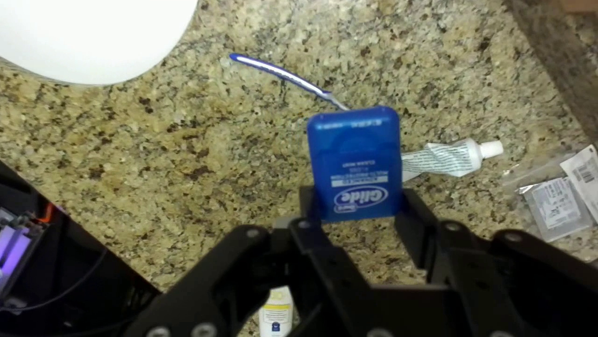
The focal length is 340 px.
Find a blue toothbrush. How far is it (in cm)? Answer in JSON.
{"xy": [281, 72], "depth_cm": 36.3}
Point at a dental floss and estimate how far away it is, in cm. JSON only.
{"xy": [356, 159], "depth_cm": 15.5}
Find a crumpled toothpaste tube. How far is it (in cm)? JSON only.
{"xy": [449, 157], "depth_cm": 36.3}
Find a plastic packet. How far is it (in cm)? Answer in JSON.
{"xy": [556, 206], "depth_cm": 41.3}
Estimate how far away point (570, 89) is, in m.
0.345
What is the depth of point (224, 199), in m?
0.432
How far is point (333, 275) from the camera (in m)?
0.091
